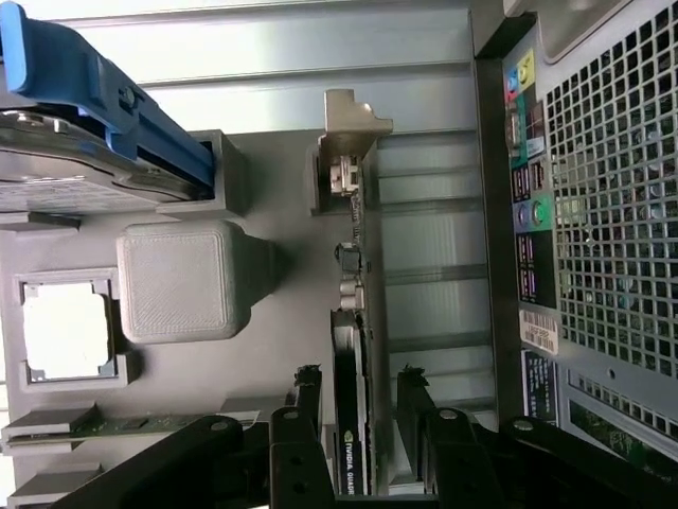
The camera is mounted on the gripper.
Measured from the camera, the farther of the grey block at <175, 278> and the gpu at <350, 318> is the gpu.
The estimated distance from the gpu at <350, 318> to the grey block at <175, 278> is 9 centimeters.
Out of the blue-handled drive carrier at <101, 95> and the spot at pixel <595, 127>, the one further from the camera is the spot at pixel <595, 127>.
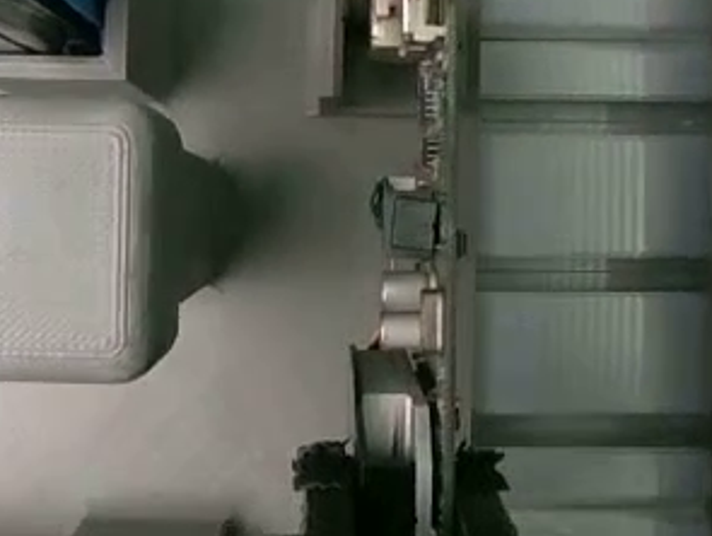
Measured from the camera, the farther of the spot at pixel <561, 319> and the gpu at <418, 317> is the spot at pixel <561, 319>.
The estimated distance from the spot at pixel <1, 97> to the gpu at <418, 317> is 8 centimeters.
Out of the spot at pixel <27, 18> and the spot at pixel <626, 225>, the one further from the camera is the spot at pixel <626, 225>.
